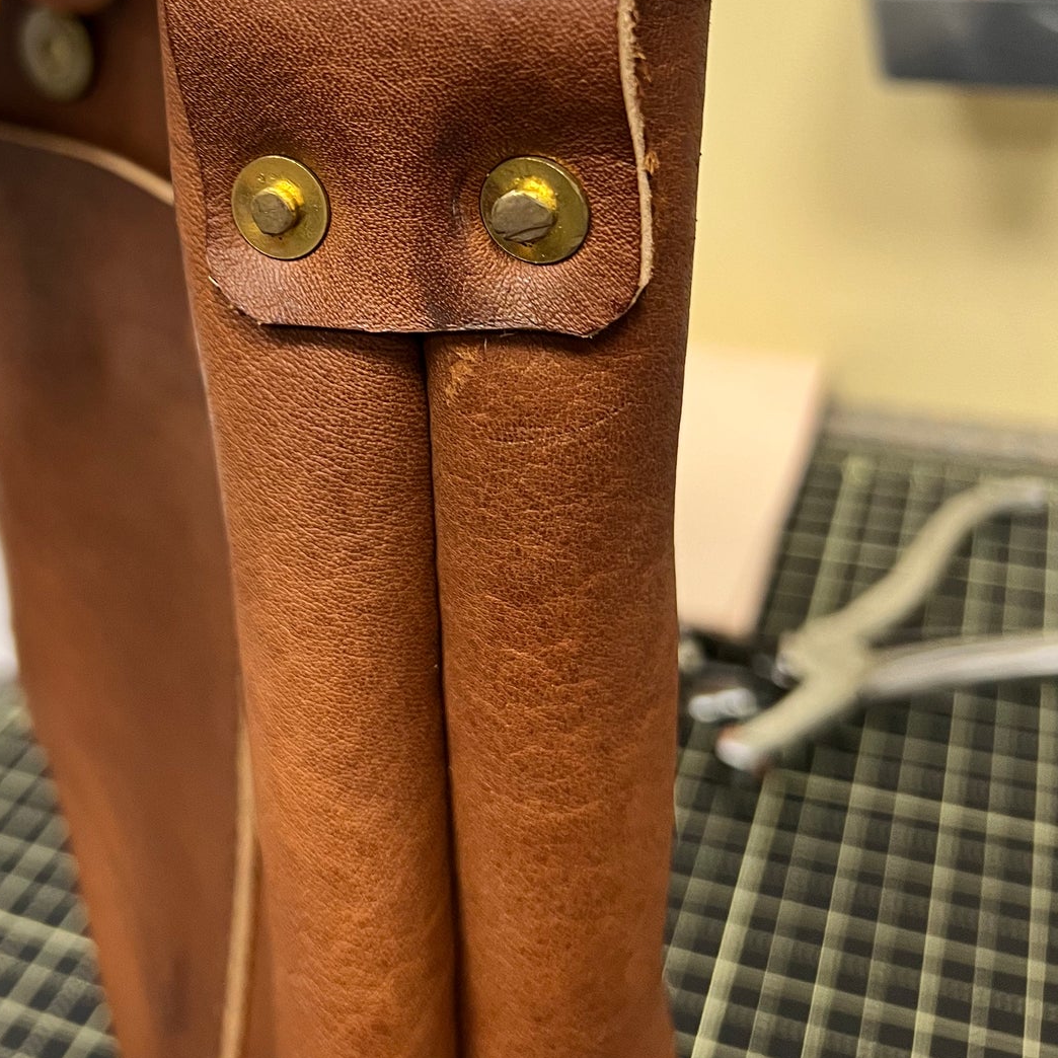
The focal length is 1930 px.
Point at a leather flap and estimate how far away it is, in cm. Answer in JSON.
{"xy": [413, 107], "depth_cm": 27.1}
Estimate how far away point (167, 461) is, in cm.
37.7
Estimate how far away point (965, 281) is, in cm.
59.2
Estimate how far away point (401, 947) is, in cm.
30.2
